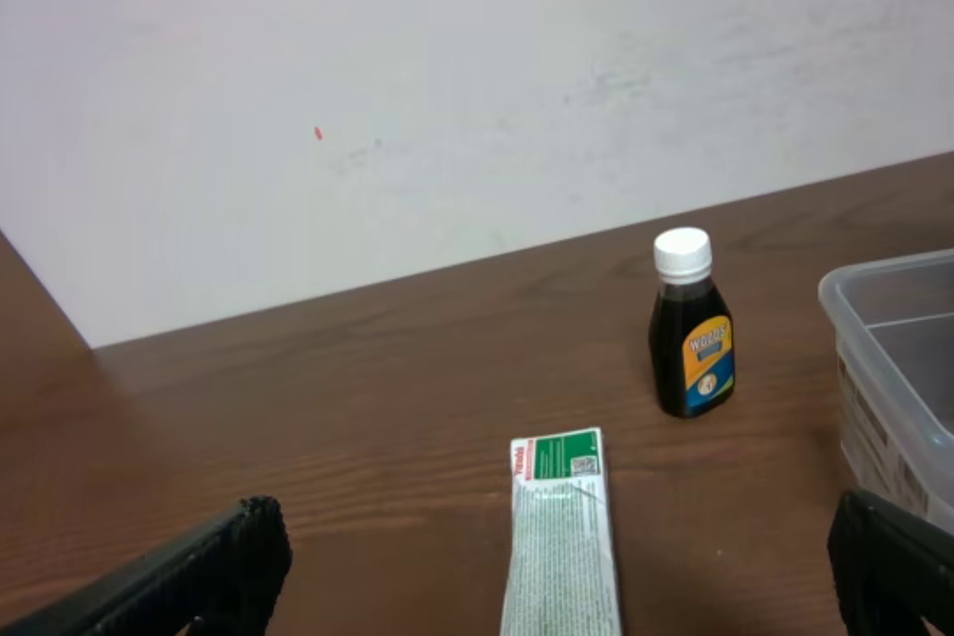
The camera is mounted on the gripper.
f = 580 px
**Question:** Should a centred tool travel away from or towards the left side of the frame to grab the small dark bottle at (691, 318)?
**Answer:** away from

**Question:** If a spotlight crossed the photo starting at the right edge, would it light the small dark bottle at (691, 318) before or after lighting the centre?
**Answer:** before

